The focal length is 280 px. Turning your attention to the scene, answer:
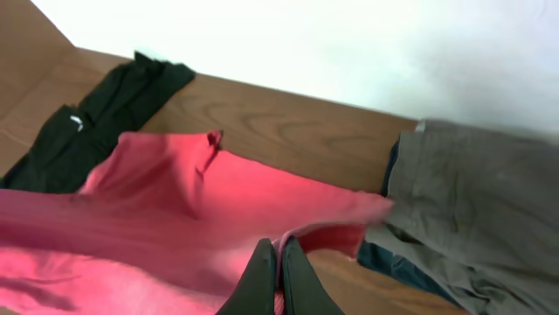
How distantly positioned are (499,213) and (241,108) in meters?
0.53

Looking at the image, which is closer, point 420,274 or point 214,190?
point 420,274

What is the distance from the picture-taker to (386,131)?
57.9 cm

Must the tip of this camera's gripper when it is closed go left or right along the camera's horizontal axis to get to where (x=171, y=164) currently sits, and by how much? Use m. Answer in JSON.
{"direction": "left", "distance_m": 0.227}

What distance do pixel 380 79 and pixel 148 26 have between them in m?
0.55

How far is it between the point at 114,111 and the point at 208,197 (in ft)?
1.31

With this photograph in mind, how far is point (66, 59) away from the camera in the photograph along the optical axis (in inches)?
35.96

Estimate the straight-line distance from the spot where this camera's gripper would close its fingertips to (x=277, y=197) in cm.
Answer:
44.1

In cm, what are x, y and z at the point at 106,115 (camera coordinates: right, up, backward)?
(-44.1, 10.7, -73.1)

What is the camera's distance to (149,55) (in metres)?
0.80

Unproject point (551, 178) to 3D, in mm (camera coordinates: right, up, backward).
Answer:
(366, -30, -375)

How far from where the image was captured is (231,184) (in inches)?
21.67

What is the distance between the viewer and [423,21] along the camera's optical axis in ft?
1.32

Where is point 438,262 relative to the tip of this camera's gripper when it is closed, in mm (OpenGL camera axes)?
(210, -103, -268)

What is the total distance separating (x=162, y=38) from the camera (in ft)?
2.29

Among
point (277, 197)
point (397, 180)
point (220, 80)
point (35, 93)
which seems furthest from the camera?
point (35, 93)

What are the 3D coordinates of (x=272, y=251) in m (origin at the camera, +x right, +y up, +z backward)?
(-0.001, -0.027, -0.082)

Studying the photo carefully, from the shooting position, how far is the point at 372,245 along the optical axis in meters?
0.44

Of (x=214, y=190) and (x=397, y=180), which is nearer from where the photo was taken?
(x=397, y=180)

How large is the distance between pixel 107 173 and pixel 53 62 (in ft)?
1.88

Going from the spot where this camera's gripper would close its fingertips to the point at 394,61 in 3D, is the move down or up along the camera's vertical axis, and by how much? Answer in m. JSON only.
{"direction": "up", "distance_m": 0.195}

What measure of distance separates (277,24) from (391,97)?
259 millimetres

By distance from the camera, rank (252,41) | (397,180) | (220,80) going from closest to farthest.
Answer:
(397,180) → (252,41) → (220,80)

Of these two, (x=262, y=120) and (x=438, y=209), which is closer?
(x=438, y=209)

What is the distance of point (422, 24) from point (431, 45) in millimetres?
40

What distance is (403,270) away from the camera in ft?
1.36

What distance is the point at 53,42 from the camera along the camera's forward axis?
88.7 cm
